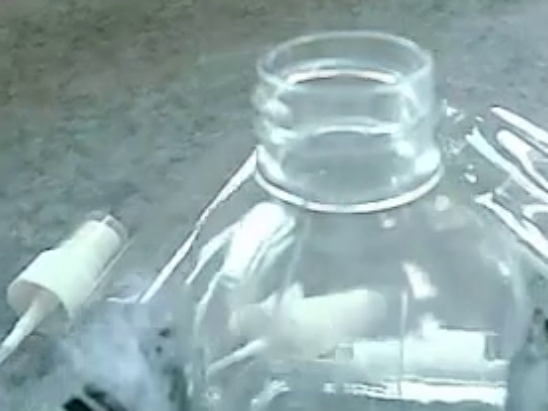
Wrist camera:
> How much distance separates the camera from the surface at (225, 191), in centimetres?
~33.1 cm.
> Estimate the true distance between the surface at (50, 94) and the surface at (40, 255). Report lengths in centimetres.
~12.6 cm.
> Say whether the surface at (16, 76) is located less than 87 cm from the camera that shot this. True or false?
True.
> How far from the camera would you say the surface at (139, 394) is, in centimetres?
~11.3 cm.
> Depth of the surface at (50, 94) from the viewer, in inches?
~15.3 in.
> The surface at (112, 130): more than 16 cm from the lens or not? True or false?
True.
